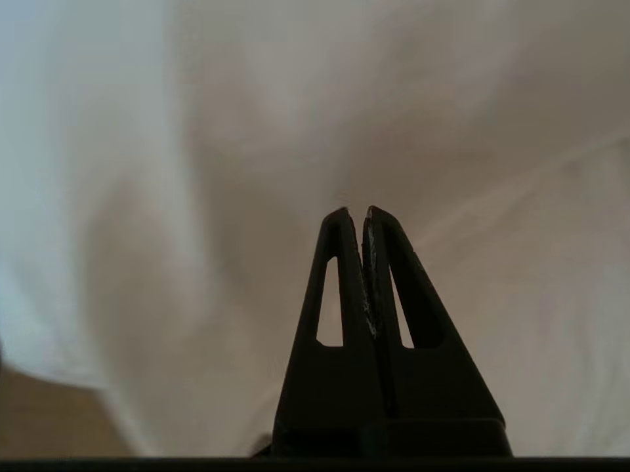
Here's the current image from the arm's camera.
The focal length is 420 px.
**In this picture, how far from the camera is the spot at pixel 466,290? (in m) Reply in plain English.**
About 0.267 metres from the camera.

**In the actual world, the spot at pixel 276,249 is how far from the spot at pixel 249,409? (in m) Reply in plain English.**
Roughly 0.097 metres in a straight line.

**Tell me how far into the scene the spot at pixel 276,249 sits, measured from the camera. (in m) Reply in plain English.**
Close to 0.245 metres.

